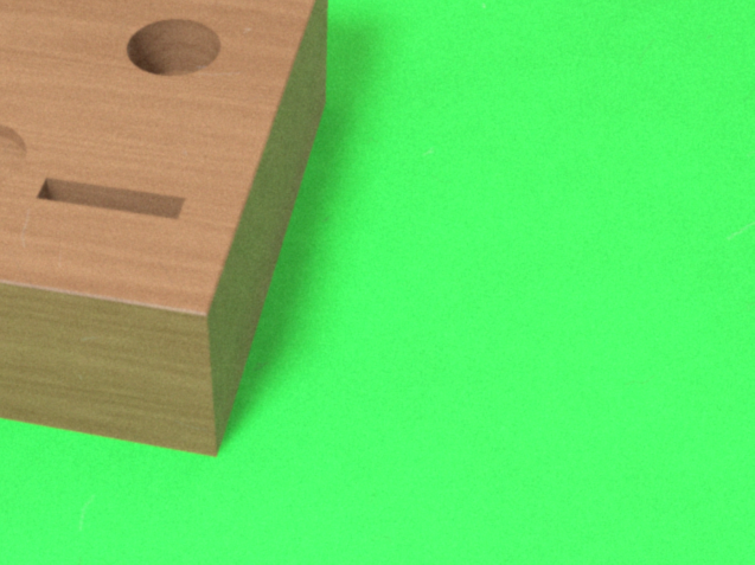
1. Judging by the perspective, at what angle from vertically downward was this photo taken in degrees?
43
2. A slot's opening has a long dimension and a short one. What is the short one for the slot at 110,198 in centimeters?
0.8
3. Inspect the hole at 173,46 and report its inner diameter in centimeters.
2.7
